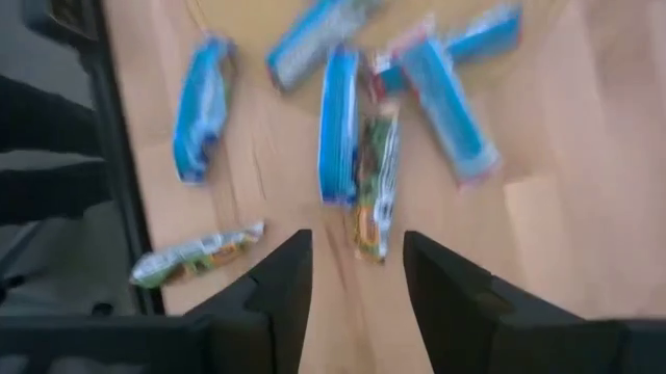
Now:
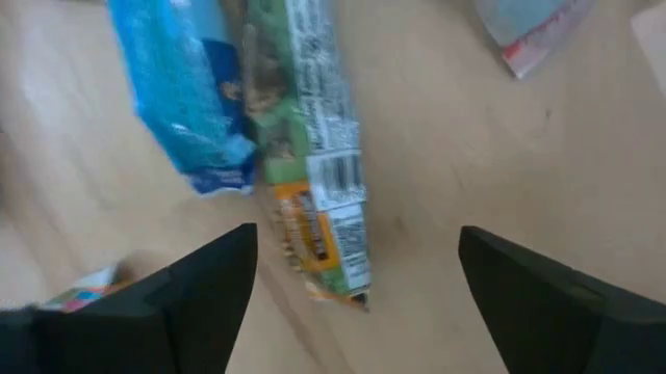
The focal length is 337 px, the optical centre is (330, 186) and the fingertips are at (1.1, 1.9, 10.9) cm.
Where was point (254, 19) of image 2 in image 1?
[373, 144]
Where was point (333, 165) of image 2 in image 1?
[384, 205]
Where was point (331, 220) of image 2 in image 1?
[379, 226]
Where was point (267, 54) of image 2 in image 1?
[372, 158]
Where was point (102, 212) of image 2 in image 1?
[262, 198]
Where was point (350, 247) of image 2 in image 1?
[383, 238]
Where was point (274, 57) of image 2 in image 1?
[374, 159]
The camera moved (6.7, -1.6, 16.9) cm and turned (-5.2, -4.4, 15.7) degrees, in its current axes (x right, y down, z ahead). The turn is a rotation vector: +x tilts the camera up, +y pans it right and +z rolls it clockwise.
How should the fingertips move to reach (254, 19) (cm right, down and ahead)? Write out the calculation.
In image 1: (373, 144)
Lens distortion: small
With the camera's turn undone = (373, 144) rotated by (5.2, 4.4, -15.7) degrees = (383, 98)
Disparity in x = 383 - 254 = 129 px
Pixels from centre = 383 - 330 = 53 px
Depth = (focal length * move right - pixels from centre * move ahead) / disparity = (337 * 6.7 - 53 * 16.9) / 129 = (2257.9 - 895.7) / 129 = 1362.2 / 129 = 10.6 cm
Right of the camera = (x - centre x) * depth / focal length = (254 - 330) * 10.6 / 337 = -2.4 cm
Down from the camera = (y - centre y) * depth / focal length = (19 - 186) * 10.6 / 337 = -5.3 cm
From the fingertips = (right, down, depth) - fingertips = (-2.4, -5.3, 10.6) - (1.1, 1.9, 10.9) = (-3.5, -7.2, -0.3) cm
Would the fingertips close on that exact spot? no
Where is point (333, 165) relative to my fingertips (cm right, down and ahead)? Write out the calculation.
In image 1: (384, 205)
Lens distortion: small
With the camera's turn undone = (384, 205) rotated by (5.2, 4.4, -15.7) degrees = (410, 156)
Disparity in x = 410 - 333 = 77 px
Pixels from centre = 410 - 330 = 80 px
Depth = (focal length * move right - pixels from centre * move ahead) / disparity = (337 * 6.7 - 80 * 16.9) / 77 = (2257.9 - 1352) / 77 = 905.9 / 77 = 11.8 cm
Right of the camera = (x - centre x) * depth / focal length = (333 - 330) * 11.8 / 337 = 0.1 cm
Down from the camera = (y - centre y) * depth / focal length = (165 - 186) * 11.8 / 337 = -0.7 cm
From the fingertips = (right, down, depth) - fingertips = (0.1, -0.7, 11.8) - (1.1, 1.9, 10.9) = (-1.0, -2.6, 0.9) cm
Would the fingertips close on that exact spot? no
